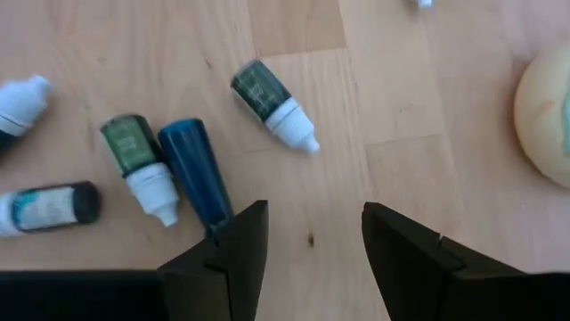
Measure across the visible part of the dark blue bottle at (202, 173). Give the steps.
Real size ≈ 1.6 cm
Edge pixels: (180, 183), (217, 168)
Size in the image = √((217 − 180)² + (183 − 168)²) = 40 px
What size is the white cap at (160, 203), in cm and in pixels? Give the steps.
Real size ≈ 2.7 cm
Edge pixels: (143, 167), (171, 224)
Size in the image = √((171 − 143)² + (224 − 167)²) = 64 px
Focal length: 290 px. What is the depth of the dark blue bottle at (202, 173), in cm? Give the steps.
Distance = focal length × real size ÷ size in the image = 290 × 1.6 ÷ 40 = 11.6 cm
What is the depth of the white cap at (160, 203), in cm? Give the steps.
Distance = focal length × real size ÷ size in the image = 290 × 2.7 ÷ 64 = 12.2 cm
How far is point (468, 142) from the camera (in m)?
0.150
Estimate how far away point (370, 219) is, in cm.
9.5
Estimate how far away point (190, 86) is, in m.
0.136
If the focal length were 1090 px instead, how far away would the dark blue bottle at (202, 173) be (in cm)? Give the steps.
Distance = focal length × real size ÷ size in the image = 1090 × 1.6 ÷ 40 = 43.6 cm
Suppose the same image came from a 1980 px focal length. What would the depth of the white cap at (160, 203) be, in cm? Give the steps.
Distance = focal length × real size ÷ size in the image = 1980 × 2.7 ÷ 64 = 83.5 cm
